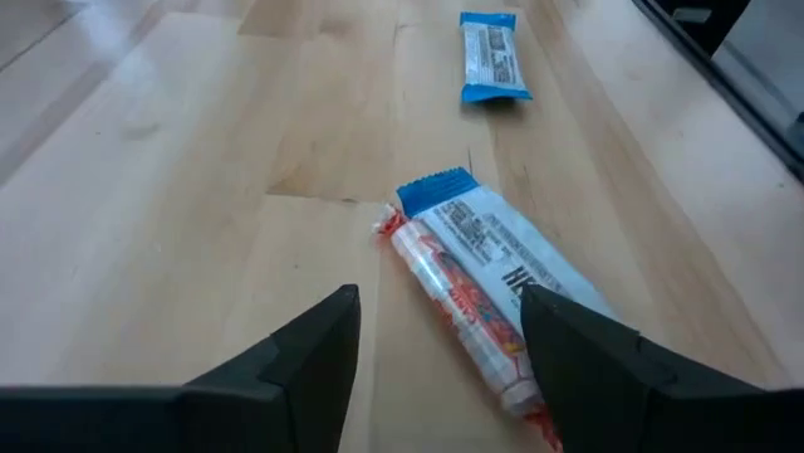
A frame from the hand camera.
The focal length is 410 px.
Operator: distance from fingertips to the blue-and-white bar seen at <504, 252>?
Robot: 3.0 cm.
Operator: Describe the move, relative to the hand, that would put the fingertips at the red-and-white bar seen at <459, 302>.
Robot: 0.5 cm to the right, 0.3 cm down and 0.5 cm forward.
